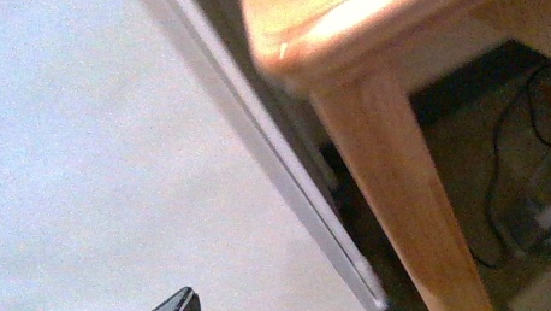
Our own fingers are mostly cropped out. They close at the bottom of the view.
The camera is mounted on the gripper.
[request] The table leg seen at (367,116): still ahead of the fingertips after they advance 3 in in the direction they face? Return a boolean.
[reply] true
